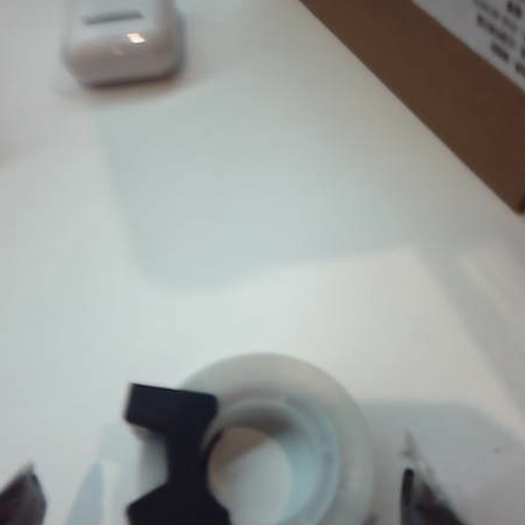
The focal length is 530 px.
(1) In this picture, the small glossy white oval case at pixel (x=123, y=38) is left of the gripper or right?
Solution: To line up with the small glossy white oval case, the gripper must shift left.
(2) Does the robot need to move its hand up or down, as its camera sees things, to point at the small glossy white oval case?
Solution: To aim directly at the small glossy white oval case, the end effector must shift, in its own camera frame, up.
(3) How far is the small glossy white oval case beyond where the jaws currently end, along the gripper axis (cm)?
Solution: The axial distance from the jaws to the small glossy white oval case is 14.4 centimetres.
